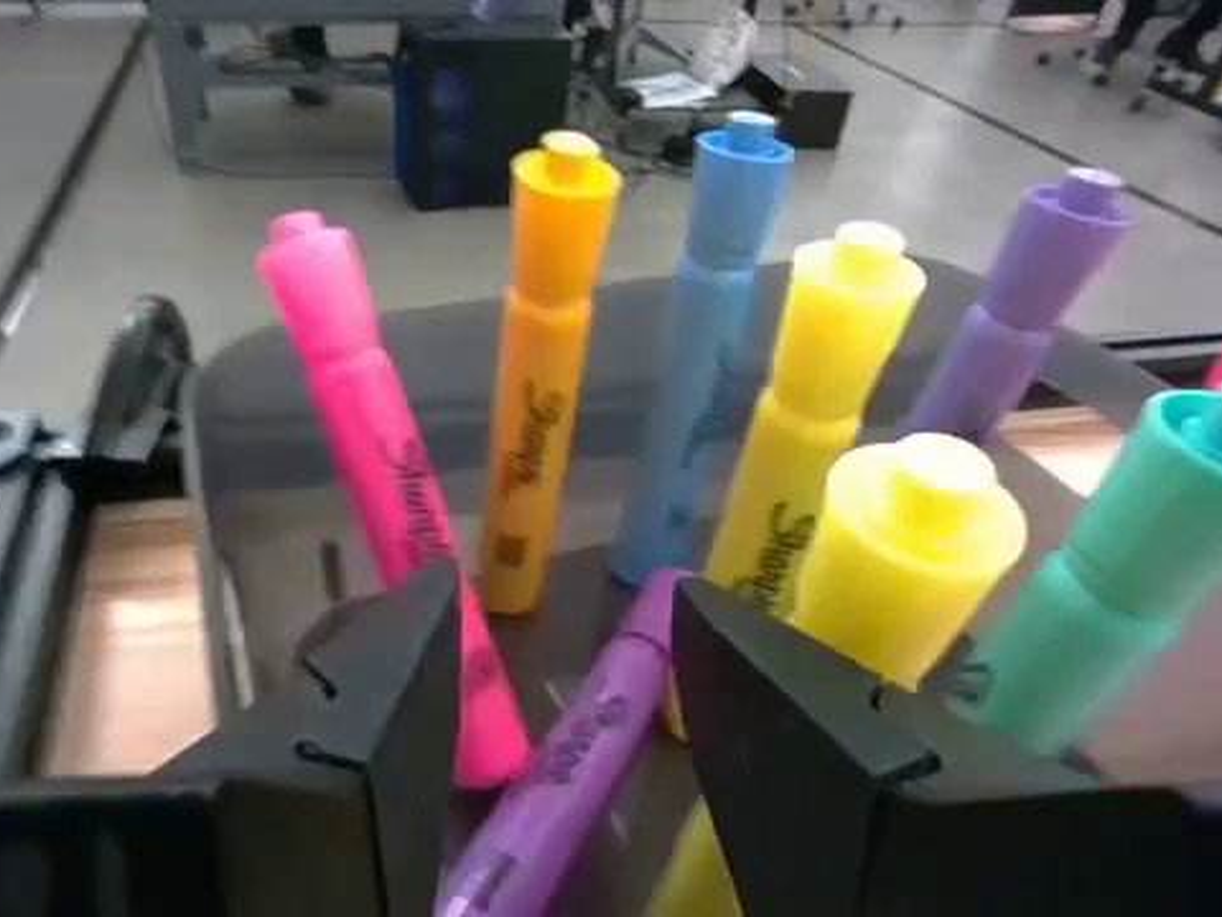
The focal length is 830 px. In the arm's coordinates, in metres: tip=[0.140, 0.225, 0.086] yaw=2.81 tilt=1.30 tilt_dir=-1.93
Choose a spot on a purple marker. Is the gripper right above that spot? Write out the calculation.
Purple marker: at (507, 869)
Going straight down, the gripper lands at: (521, 854)
Offset right in the image ≈ -0.003 m
Offset up in the image ≈ -0.002 m
Image right, in the arm's axes = (cos(yaw), sin(yaw)) = (cos(2.81), sin(2.81)) = (-0.946, 0.326)
Image up, in the arm's axes = (-sin(yaw), cos(yaw)) = (-0.326, -0.946)
Move = offset right * image right + offset up * image up = -0.003 * (-0.946, 0.326) + (-0.002) * (-0.326, -0.946) = (0.003, 0.001) m
Goal = tip + move = (0.140, 0.225) + (0.003, 0.001) = (0.143, 0.226) m
Length of the move = sqrt(0.003^2 + 0.001^2) = 0.003 m
Lined up (within 0.02 m)? 0.003 < 0.02, so yes
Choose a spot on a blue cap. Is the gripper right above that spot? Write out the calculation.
Blue cap: at (739, 169)
Going straight down, the gripper lands at: (521, 854)
Offset right in the image ≈ 0.032 m
Offset up in the image ≈ 0.080 m
Image right, in the arm's axes = (cos(yaw), sin(yaw)) = (cos(2.81), sin(2.81)) = (-0.946, 0.326)
Image up, in the arm's axes = (-sin(yaw), cos(yaw)) = (-0.326, -0.946)
Move = offset right * image right + offset up * image up = 0.032 * (-0.946, 0.326) + 0.080 * (-0.326, -0.946) = (-0.056, -0.065) m
Goal = tip + move = (0.140, 0.225) + (-0.056, -0.065) = (0.084, 0.160) m
Length of the move = sqrt((-0.056)^2 + (-0.065)^2) = 0.086 m
Lined up (within 0.02 m)? 0.086 >= 0.02, so no
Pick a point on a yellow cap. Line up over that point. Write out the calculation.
Yellow cap: at (566, 199)
Going straight down, the gripper lands at: (521, 854)
Offset right in the image ≈ -0.001 m
Offset up in the image ≈ 0.066 m
Image right, in the arm's axes = (cos(yaw), sin(yaw)) = (cos(2.81), sin(2.81)) = (-0.946, 0.326)
Image up, in the arm's axes = (-sin(yaw), cos(yaw)) = (-0.326, -0.946)
Move = offset right * image right + offset up * image up = -0.001 * (-0.946, 0.326) + 0.066 * (-0.326, -0.946) = (-0.021, -0.063) m
Goal = tip + move = (0.140, 0.225) + (-0.021, -0.063) = (0.119, 0.162) m
Length of the move = sqrt((-0.021)^2 + (-0.063)^2) = 0.066 m
Already lined up (within 0.02 m)? 0.066 >= 0.02, so no
